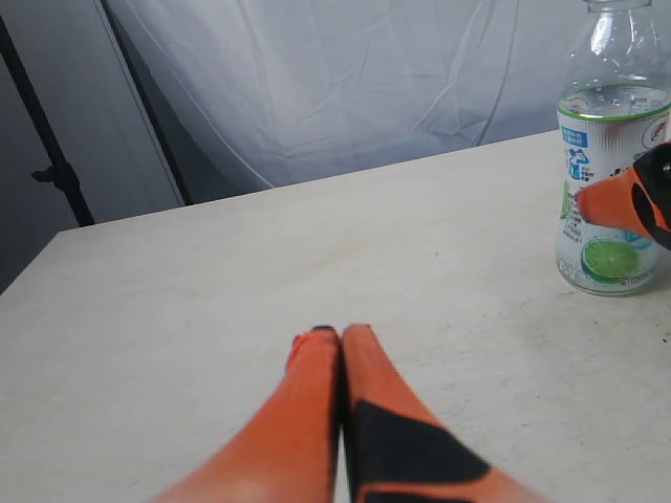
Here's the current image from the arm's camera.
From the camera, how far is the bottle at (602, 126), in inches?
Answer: Roughly 13.1 inches.
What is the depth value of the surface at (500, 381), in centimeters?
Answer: Approximately 35.6 centimeters.
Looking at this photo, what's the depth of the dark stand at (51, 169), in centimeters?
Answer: Around 79.3 centimeters.
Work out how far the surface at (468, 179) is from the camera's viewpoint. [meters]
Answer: Roughly 0.633 meters.
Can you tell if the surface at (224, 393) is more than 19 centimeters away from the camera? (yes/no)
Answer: Yes.
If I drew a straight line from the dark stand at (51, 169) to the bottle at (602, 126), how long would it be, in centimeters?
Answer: Somewhere around 75.7 centimeters.
